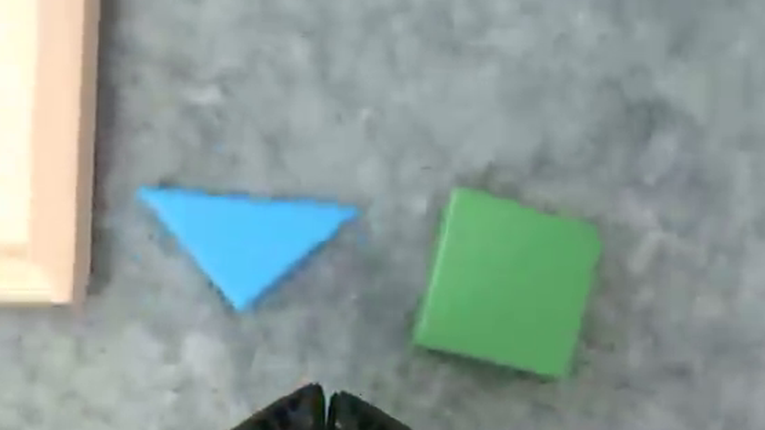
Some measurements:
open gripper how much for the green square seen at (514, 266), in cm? 3.5 cm
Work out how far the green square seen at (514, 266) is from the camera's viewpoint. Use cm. 13.8 cm
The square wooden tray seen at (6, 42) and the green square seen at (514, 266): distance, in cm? 12.2 cm
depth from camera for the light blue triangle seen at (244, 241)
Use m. 0.134 m
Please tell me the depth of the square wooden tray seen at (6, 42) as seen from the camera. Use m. 0.136 m
